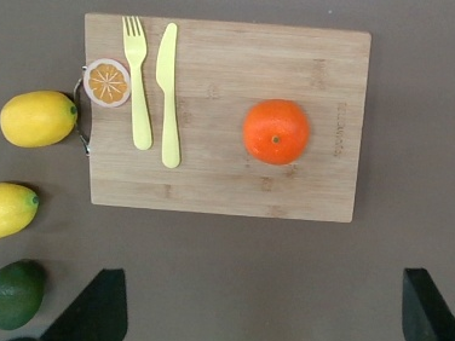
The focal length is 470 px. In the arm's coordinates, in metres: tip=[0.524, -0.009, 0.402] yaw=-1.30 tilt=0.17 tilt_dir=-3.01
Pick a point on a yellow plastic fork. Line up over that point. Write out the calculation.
Yellow plastic fork: at (134, 39)
Spot straight below the gripper: (294, 67)
Error right in the image: about -0.183 m
Error up in the image: about 0.037 m
Image right, in the arm's axes = (cos(yaw), sin(yaw)) = (cos(-1.30), sin(-1.30)) = (0.267, -0.964)
Image up, in the arm's axes = (-sin(yaw), cos(yaw)) = (0.964, 0.267)
Move = error right * image right + error up * image up = -0.183 * (0.267, -0.964) + 0.037 * (0.964, 0.267) = (-0.013, 0.186) m
Goal = tip + move = (0.524, -0.009) + (-0.013, 0.186) = (0.511, 0.177) m
Distance to move = sqrt((-0.013)^2 + 0.186^2) = 0.186 m
Lined up already (within 0.02 m)? 0.186 >= 0.02, so no
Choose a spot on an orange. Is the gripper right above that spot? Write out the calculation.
Orange: at (276, 129)
Spot straight below the gripper: (294, 67)
Error right in the image: about -0.019 m
Error up in the image: about -0.057 m
Image right, in the arm's axes = (cos(yaw), sin(yaw)) = (cos(-1.30), sin(-1.30)) = (0.267, -0.964)
Image up, in the arm's axes = (-sin(yaw), cos(yaw)) = (0.964, 0.267)
Move = error right * image right + error up * image up = -0.019 * (0.267, -0.964) + (-0.057) * (0.964, 0.267) = (-0.060, 0.003) m
Goal = tip + move = (0.524, -0.009) + (-0.060, 0.003) = (0.464, -0.006) m
Distance to move = sqrt((-0.060)^2 + 0.003^2) = 0.060 m
Lined up (within 0.02 m)? 0.060 >= 0.02, so no
